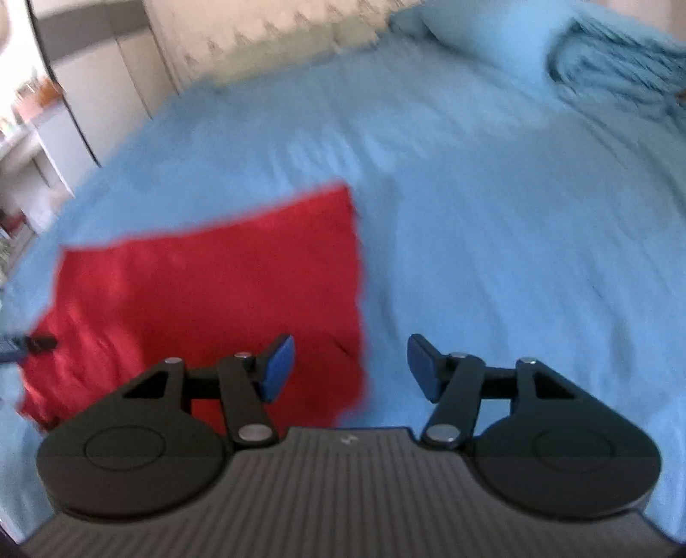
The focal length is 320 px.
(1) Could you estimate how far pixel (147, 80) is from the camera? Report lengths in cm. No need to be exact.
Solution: 113
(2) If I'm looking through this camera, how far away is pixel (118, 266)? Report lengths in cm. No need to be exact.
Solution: 30
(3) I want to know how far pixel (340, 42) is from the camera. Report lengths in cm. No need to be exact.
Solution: 95
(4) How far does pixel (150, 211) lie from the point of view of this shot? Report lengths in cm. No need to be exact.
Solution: 44
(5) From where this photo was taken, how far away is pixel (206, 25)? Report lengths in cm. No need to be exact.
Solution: 109
